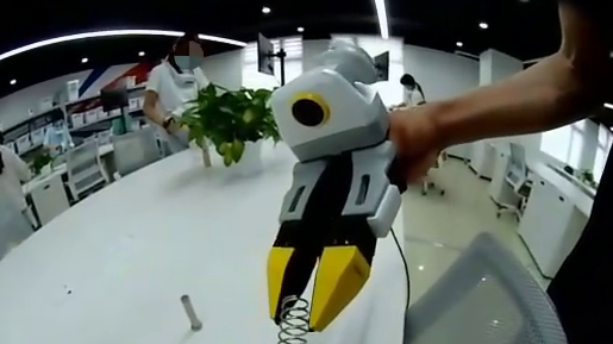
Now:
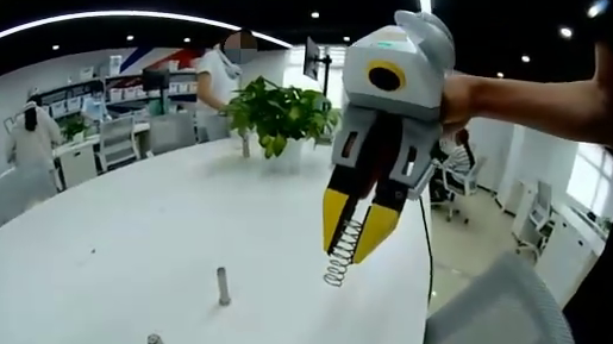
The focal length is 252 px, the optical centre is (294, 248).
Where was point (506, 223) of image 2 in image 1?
[483, 188]
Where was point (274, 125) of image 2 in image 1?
[230, 131]
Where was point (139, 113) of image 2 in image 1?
[103, 135]
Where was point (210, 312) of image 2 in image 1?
[183, 339]
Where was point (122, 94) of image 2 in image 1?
[83, 118]
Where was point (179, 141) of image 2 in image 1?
[143, 158]
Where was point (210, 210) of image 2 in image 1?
[174, 229]
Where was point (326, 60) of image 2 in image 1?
[280, 53]
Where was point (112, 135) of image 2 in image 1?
[78, 162]
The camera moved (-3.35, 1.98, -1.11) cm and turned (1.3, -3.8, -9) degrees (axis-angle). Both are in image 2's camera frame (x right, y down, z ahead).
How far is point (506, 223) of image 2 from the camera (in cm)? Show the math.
In image 1: (483, 188)
Lens distortion: too large to triangulate
Depth ≈ 304.1 cm
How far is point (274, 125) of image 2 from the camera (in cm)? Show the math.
In image 1: (230, 131)
Lens distortion: too large to triangulate
Depth ≈ 71.2 cm
